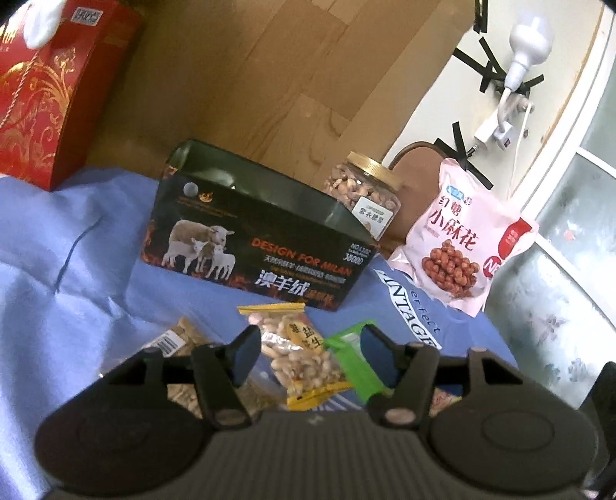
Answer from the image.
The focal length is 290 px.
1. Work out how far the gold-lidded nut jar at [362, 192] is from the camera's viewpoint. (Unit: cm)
about 36.1 cm
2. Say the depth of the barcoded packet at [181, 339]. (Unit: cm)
about 15.8 cm
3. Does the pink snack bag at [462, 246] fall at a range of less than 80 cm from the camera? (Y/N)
Y
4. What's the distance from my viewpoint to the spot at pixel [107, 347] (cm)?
about 12.8 cm
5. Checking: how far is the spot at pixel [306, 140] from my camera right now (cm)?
about 38.9 cm
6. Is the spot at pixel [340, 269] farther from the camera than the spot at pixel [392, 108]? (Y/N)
N
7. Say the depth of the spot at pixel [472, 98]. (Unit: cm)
about 40.8 cm
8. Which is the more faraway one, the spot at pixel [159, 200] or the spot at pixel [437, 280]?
the spot at pixel [437, 280]
